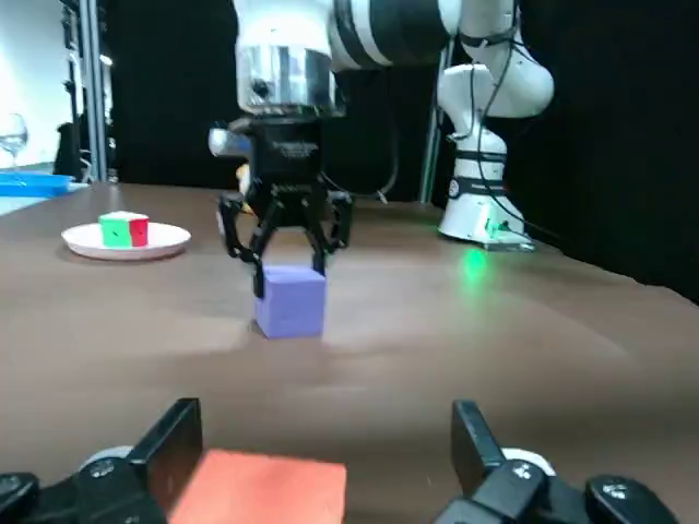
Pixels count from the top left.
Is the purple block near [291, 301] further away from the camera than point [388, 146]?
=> no
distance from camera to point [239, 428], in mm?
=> Estimated at 293 millimeters.
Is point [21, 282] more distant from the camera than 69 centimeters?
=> no
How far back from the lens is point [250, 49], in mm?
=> It's 387 millimeters away.
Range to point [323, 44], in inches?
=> About 15.9 inches from the camera.
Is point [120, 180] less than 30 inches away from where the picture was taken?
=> no
